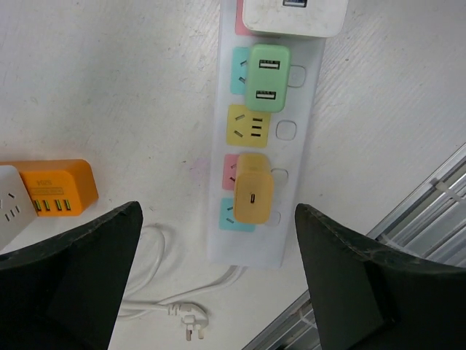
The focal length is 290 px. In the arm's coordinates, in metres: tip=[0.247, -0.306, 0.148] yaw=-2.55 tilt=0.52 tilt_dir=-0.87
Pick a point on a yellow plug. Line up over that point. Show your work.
Yellow plug: pixel (255, 180)
Where the gripper would land: (229, 154)
Gap right in the picture: about 0.021 m
Gap up in the picture: about -0.006 m
Picture right, in the arm's axes = (cos(yaw), sin(yaw)) = (cos(-2.55), sin(-2.55)) = (-0.830, -0.558)
Picture up, in the arm's axes = (-sin(yaw), cos(yaw)) = (0.558, -0.830)
Move = gap right * picture right + gap up * picture up = 0.021 * (-0.830, -0.558) + (-0.006) * (0.558, -0.830) = (-0.021, -0.007) m
Goal = tip + move = (0.247, -0.306) + (-0.021, -0.007) = (0.226, -0.313) m
Length of the move = sqrt((-0.021)^2 + (-0.007)^2) = 0.022 m
Lined up already (within 0.02 m)? 0.022 >= 0.02, so no
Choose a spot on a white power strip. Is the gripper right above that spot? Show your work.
White power strip: pixel (237, 243)
Where the gripper would land: (229, 154)
Gap right in the picture: about 0.007 m
Gap up in the picture: about -0.093 m
Picture right, in the arm's axes = (cos(yaw), sin(yaw)) = (cos(-2.55), sin(-2.55)) = (-0.830, -0.558)
Picture up, in the arm's axes = (-sin(yaw), cos(yaw)) = (0.558, -0.830)
Move = gap right * picture right + gap up * picture up = 0.007 * (-0.830, -0.558) + (-0.093) * (0.558, -0.830) = (-0.058, 0.073) m
Goal = tip + move = (0.247, -0.306) + (-0.058, 0.073) = (0.189, -0.233) m
Length of the move = sqrt((-0.058)^2 + 0.073^2) = 0.093 m
Lined up (within 0.02 m)? 0.093 >= 0.02, so no
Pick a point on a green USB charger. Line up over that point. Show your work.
Green USB charger: pixel (269, 62)
Where the gripper would land: (229, 154)
Gap right in the picture: about 0.027 m
Gap up in the picture: about 0.072 m
Picture right, in the arm's axes = (cos(yaw), sin(yaw)) = (cos(-2.55), sin(-2.55)) = (-0.830, -0.558)
Picture up, in the arm's axes = (-sin(yaw), cos(yaw)) = (0.558, -0.830)
Move = gap right * picture right + gap up * picture up = 0.027 * (-0.830, -0.558) + 0.072 * (0.558, -0.830) = (0.018, -0.075) m
Goal = tip + move = (0.247, -0.306) + (0.018, -0.075) = (0.265, -0.381) m
Length of the move = sqrt(0.018^2 + (-0.075)^2) = 0.077 m
Lined up already (within 0.02 m)? 0.077 >= 0.02, so no
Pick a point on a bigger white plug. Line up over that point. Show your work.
Bigger white plug: pixel (17, 209)
Where the gripper would land: (229, 154)
Gap right in the picture: about -0.194 m
Gap up in the picture: about -0.053 m
Picture right, in the arm's axes = (cos(yaw), sin(yaw)) = (cos(-2.55), sin(-2.55)) = (-0.830, -0.558)
Picture up, in the arm's axes = (-sin(yaw), cos(yaw)) = (0.558, -0.830)
Move = gap right * picture right + gap up * picture up = -0.194 * (-0.830, -0.558) + (-0.053) * (0.558, -0.830) = (0.131, 0.152) m
Goal = tip + move = (0.247, -0.306) + (0.131, 0.152) = (0.378, -0.154) m
Length of the move = sqrt(0.131^2 + 0.152^2) = 0.201 m
Lined up already (within 0.02 m)? 0.201 >= 0.02, so no
